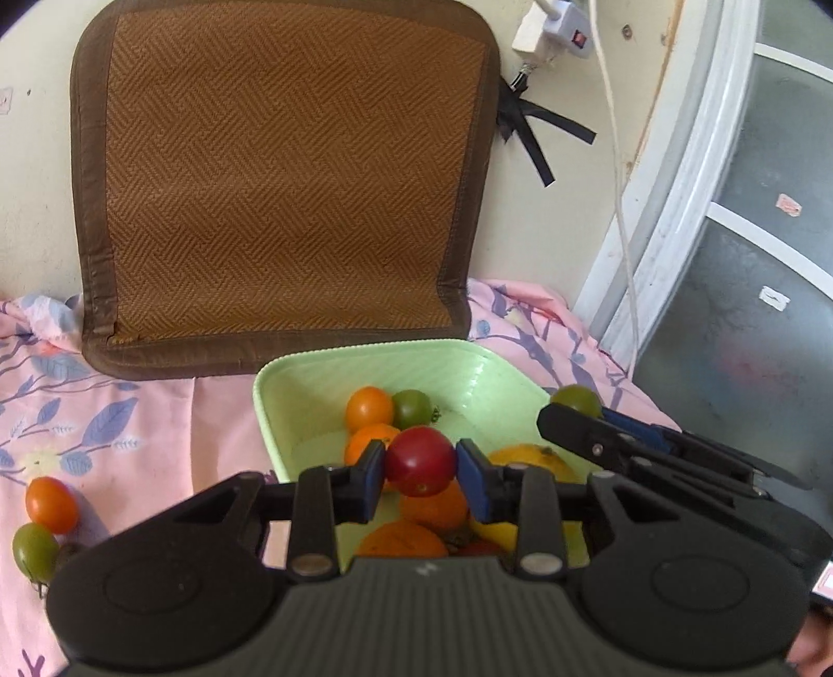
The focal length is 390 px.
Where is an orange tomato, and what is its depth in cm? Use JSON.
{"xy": [368, 405], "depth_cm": 22.0}
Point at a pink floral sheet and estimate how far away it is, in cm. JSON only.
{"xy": [134, 450], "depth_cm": 17.5}
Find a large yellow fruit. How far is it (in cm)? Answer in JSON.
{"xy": [504, 534], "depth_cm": 16.7}
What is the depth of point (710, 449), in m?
0.149
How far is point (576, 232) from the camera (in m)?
0.493
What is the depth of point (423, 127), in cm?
30.2
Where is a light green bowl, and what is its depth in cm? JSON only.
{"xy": [487, 403], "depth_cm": 27.4}
